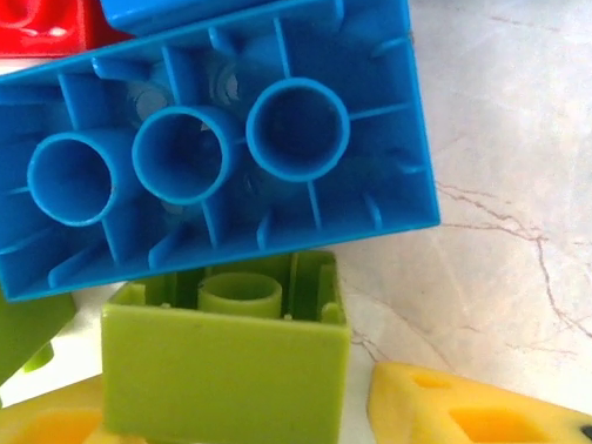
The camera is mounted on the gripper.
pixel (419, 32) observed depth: 76 mm
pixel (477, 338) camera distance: 89 mm
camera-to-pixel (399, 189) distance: 72 mm
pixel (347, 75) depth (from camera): 74 mm
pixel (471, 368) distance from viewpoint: 91 mm
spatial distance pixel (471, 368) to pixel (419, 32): 63 mm
